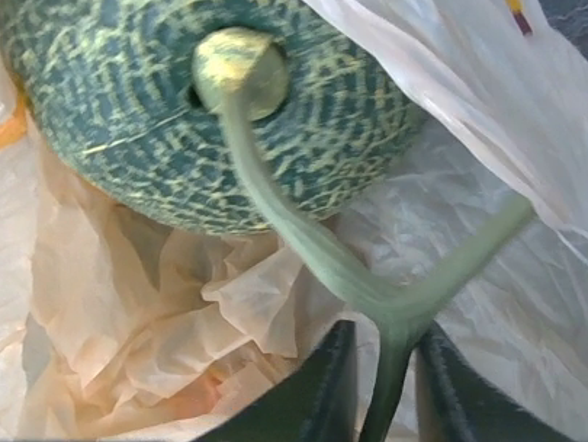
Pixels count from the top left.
[request] For this image, is the green netted melon at (160, 73) less than 300 mm away from the camera?
A: No
B: Yes
[reply] B
[request] Looking at this photo, what's the depth of the spot at (217, 349)?
A: 360 mm
B: 608 mm
C: 126 mm
D: 213 mm
[reply] D
[request] Which one is closer up, the spot at (57, 422) or the spot at (460, 423)?
A: the spot at (460, 423)
B: the spot at (57, 422)
[reply] A
[request] Not the pixel distance, the real one: how far is the spot at (93, 153) from the green netted melon at (160, 73)?
A: 8 mm
B: 27 mm
C: 4 mm
D: 14 mm
[reply] B
[request] what's the real distance the spot at (460, 423) to the spot at (517, 134)
A: 62 mm
B: 39 mm
[reply] A
[request] i need the depth for the spot at (392, 50)
A: 116 mm
B: 39 mm
C: 199 mm
D: 68 mm
[reply] A
[request] Looking at this photo, what's the depth of the spot at (93, 153)?
A: 73 mm
B: 149 mm
C: 36 mm
[reply] B
[request] The spot at (63, 82) and the spot at (517, 134): which is further from the camera?
A: the spot at (517, 134)
B: the spot at (63, 82)
[reply] B
